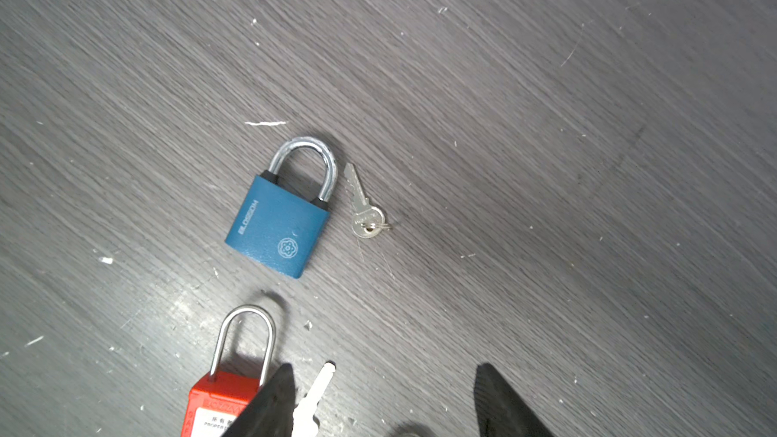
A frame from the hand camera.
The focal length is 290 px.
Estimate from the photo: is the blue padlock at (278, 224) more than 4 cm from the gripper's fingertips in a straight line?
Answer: Yes.
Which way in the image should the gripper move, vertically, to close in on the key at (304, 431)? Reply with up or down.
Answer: Down.
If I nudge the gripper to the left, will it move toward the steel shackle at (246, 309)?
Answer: Yes.
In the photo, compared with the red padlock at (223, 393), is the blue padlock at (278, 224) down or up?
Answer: Up.
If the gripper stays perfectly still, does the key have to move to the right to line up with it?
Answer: Yes.
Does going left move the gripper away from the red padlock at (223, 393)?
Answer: No.
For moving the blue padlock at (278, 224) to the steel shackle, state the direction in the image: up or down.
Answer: Down.
